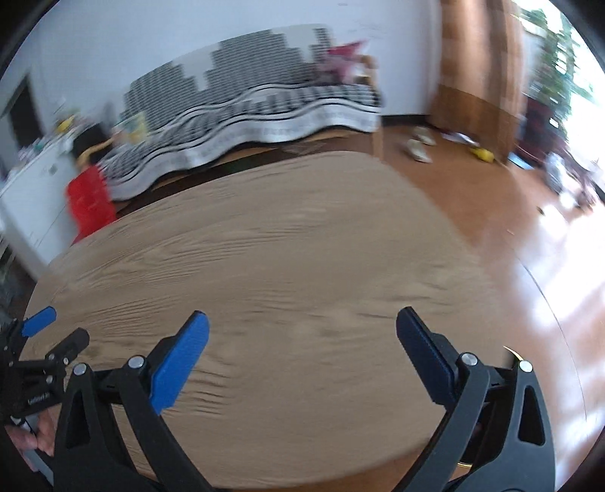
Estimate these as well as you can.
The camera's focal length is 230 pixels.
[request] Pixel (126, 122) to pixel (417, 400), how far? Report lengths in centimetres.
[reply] 186.8 centimetres.
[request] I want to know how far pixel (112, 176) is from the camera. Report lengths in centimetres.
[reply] 85.4 centimetres.
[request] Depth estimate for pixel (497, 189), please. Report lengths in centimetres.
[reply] 99.1 centimetres.
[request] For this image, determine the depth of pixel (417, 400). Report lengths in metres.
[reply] 0.155 metres.
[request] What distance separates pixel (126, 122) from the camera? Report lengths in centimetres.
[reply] 105.5 centimetres.
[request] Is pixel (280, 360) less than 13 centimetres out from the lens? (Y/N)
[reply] N.
